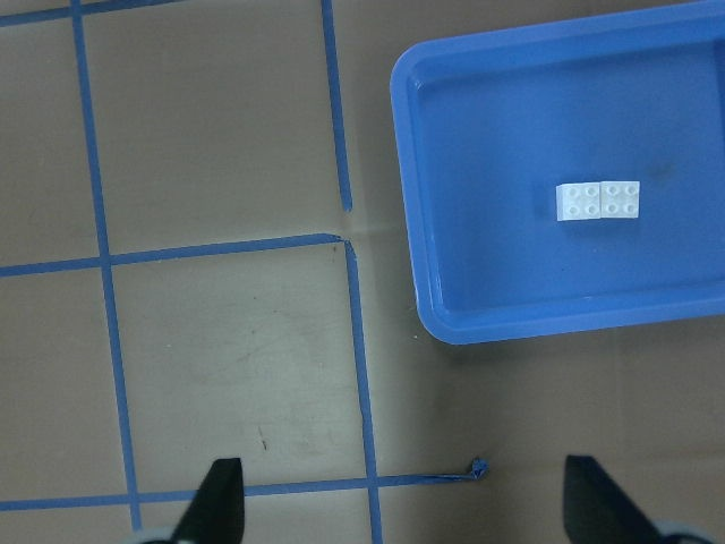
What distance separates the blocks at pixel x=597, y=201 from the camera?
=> Seen from the camera, the blocks at pixel x=597, y=201 lie at a depth of 46.1cm.
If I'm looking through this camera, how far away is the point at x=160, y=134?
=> Looking through the camera, the point at x=160, y=134 is about 50.4cm away.
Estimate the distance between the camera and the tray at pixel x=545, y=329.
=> The camera depth at the tray at pixel x=545, y=329 is 45.9cm.
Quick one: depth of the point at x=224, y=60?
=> From where the picture was taken, the point at x=224, y=60 is about 49.6cm away.
